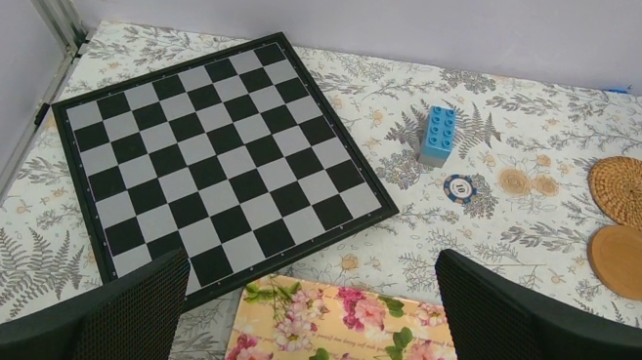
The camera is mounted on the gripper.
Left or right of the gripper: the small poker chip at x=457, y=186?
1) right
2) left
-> 1
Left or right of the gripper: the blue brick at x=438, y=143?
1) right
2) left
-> 1
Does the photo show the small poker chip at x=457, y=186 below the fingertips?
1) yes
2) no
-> 2
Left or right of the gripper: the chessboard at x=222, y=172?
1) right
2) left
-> 2
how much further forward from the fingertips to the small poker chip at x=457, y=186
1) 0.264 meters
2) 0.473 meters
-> 1
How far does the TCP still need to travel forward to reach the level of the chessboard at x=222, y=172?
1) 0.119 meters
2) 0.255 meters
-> 2
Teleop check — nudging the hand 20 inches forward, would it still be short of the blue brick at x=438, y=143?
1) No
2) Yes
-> 1
